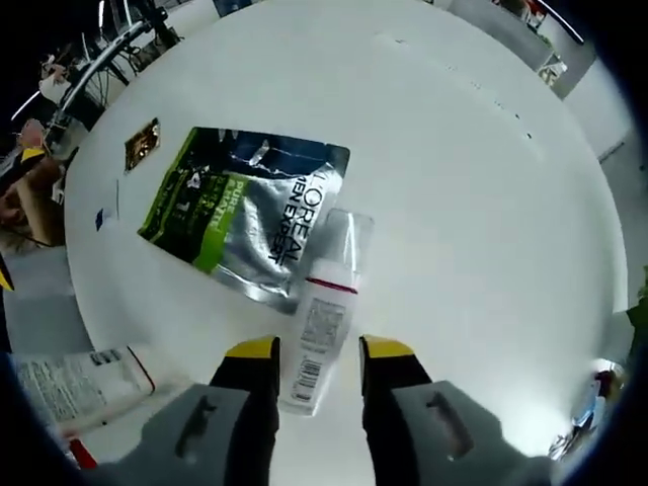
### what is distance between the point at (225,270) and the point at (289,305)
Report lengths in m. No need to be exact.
0.05 meters.

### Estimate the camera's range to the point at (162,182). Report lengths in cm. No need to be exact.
15 centimeters.

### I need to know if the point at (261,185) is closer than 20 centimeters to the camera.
Yes.

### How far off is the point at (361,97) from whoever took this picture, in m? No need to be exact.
0.16 meters.

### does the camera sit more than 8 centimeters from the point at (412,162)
Yes.

